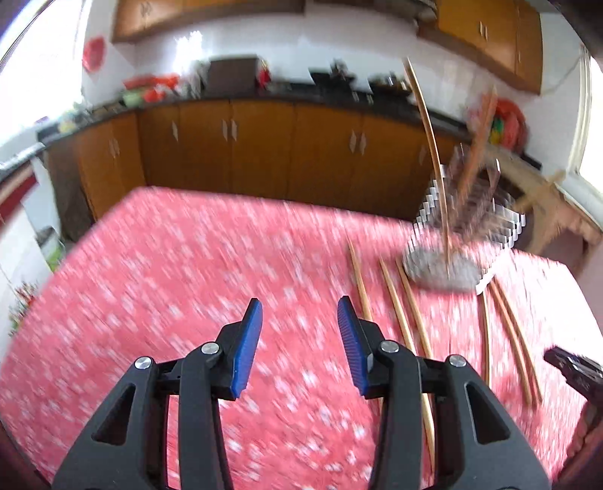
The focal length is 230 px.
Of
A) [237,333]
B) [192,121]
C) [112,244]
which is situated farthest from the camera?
[192,121]

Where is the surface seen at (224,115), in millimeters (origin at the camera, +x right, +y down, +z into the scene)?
(-450, -760, 1164)

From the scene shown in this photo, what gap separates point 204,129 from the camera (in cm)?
122.0

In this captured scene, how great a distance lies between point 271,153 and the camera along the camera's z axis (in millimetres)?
1308

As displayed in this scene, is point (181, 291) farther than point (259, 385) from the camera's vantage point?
Yes

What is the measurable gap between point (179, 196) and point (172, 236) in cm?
11.8

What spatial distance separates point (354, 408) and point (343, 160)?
132.2 cm

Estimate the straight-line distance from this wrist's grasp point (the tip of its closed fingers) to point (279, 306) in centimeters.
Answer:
10.4

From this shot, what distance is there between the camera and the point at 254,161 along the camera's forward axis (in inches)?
52.99

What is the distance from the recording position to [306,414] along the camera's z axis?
0.146 m

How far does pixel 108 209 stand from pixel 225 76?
1300 millimetres

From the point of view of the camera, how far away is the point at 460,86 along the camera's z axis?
4.064 feet

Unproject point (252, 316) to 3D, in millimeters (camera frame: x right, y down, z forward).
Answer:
(-22, 33, 101)

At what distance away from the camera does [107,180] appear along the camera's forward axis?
1062mm

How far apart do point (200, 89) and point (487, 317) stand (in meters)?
2.107

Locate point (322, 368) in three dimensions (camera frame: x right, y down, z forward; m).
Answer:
(0.018, 0.106, 0.180)

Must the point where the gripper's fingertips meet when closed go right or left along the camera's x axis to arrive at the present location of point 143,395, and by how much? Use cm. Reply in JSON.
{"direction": "left", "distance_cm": 4.8}

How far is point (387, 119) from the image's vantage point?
1.101 m

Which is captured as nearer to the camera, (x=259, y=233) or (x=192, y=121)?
(x=259, y=233)

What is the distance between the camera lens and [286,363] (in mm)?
181

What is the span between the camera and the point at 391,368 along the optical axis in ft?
0.213

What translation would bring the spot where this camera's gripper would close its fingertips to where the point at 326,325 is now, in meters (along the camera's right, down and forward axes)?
(0.025, 0.043, 0.085)

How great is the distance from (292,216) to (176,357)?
25.7 cm

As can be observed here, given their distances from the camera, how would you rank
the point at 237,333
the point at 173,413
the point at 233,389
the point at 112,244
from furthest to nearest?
the point at 112,244
the point at 173,413
the point at 237,333
the point at 233,389

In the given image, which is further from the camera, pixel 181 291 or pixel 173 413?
pixel 181 291

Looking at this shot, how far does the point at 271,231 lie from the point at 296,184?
116.2cm

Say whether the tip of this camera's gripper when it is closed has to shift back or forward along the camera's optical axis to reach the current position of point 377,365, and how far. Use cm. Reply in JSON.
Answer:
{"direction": "back", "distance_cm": 6.1}
